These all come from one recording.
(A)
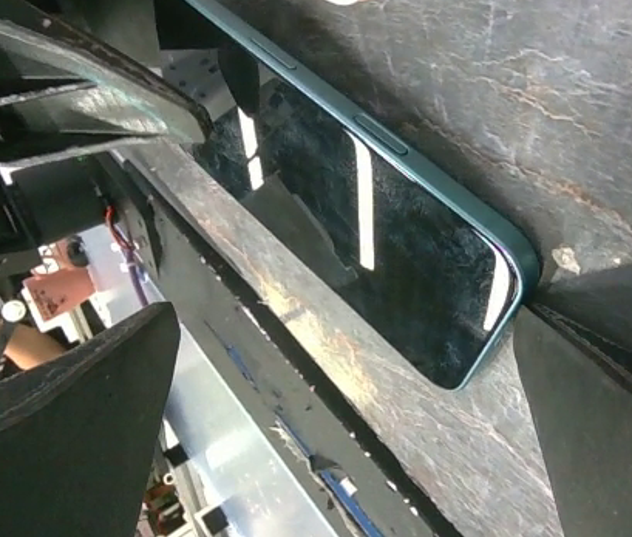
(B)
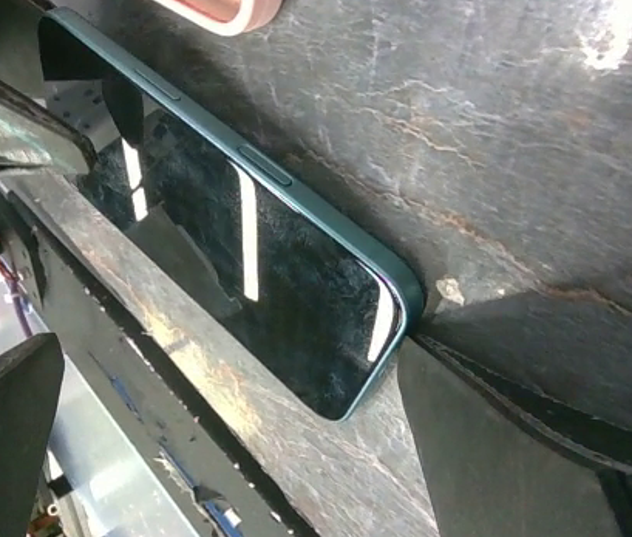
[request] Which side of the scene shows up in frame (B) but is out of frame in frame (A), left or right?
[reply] right
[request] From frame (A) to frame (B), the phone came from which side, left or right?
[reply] right
